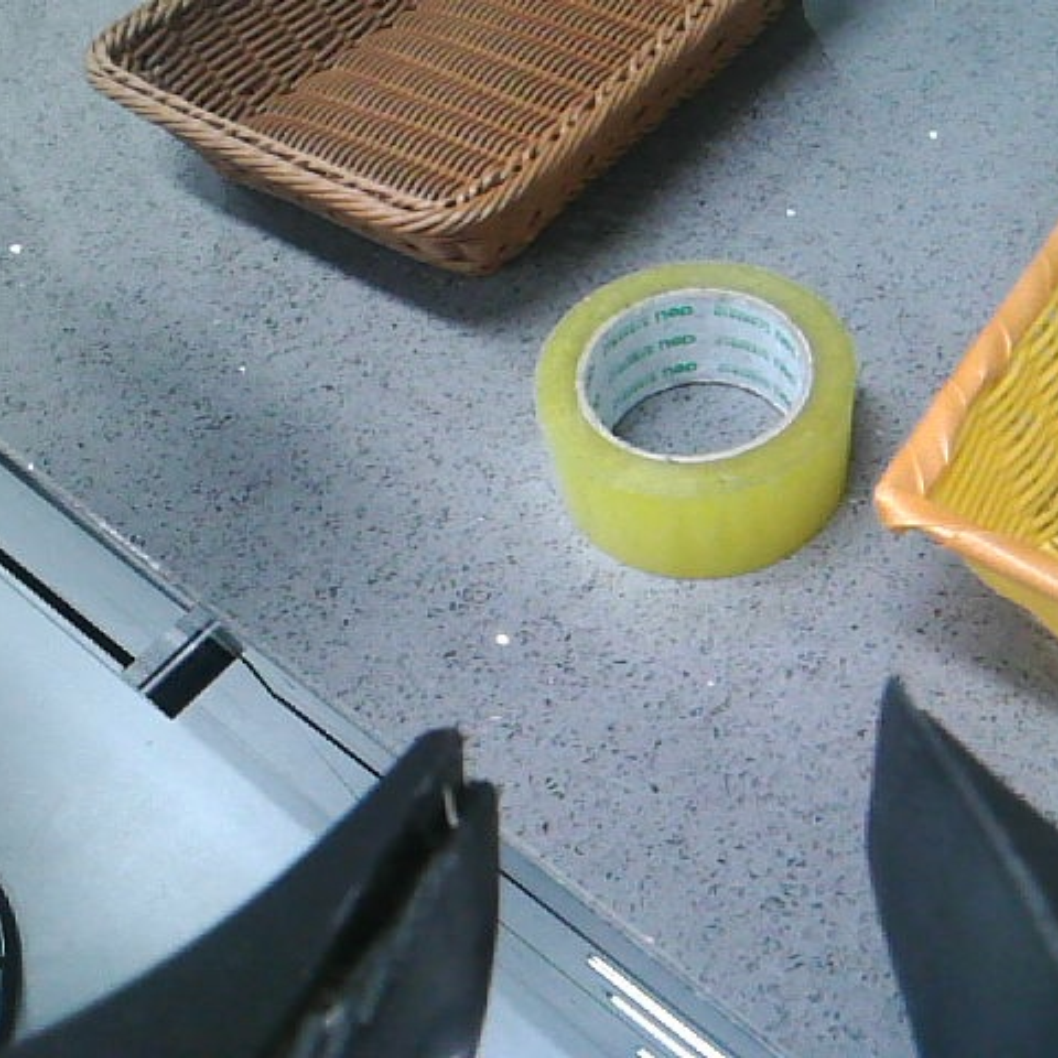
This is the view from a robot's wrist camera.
Query: will need to grip the tape, how wide is it
Result: Around 10.3 centimetres
Query: camera to the tape distance pls
Result: Around 40.8 centimetres
